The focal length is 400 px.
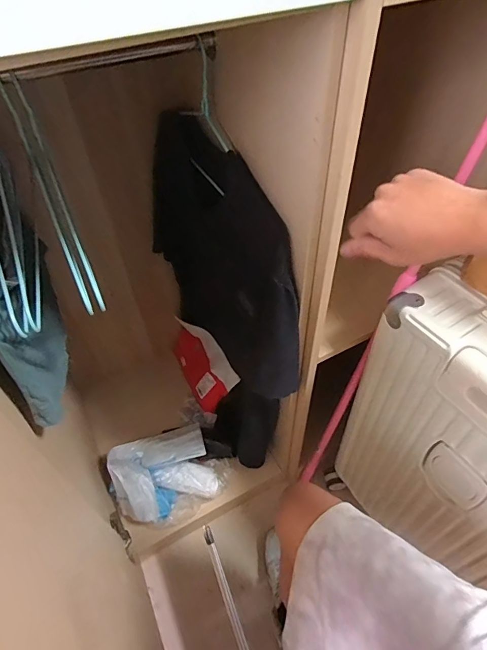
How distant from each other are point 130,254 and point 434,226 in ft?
2.673

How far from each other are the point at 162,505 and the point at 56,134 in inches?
32.16

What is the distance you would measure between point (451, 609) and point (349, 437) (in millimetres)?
432

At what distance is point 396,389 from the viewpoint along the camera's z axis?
0.644m

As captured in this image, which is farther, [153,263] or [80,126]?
[153,263]

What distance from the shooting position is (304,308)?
57.1 cm

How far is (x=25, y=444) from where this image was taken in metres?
0.476

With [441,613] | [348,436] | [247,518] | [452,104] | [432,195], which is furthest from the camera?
[247,518]

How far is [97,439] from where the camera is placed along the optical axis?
1.102 meters

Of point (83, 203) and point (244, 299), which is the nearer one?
point (244, 299)

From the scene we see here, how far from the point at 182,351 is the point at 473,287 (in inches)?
32.16

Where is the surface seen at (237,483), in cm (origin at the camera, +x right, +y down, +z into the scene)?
(-1.6, 39.3, 99.6)

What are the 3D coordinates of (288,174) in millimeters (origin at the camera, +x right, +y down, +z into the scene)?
(54, -180, 481)

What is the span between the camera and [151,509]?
92.9cm

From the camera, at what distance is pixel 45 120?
0.729m

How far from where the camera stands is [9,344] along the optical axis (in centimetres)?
48.7

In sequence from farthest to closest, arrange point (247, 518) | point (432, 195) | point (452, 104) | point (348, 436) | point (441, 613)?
point (247, 518), point (348, 436), point (452, 104), point (441, 613), point (432, 195)

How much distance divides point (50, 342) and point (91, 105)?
433 mm

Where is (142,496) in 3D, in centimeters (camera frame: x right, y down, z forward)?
(-23.2, 39.5, 92.5)

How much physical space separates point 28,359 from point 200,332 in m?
0.622

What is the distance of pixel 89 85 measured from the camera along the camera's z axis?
0.698 metres

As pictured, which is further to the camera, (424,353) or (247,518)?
(247,518)

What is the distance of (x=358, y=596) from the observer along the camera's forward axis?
0.469m
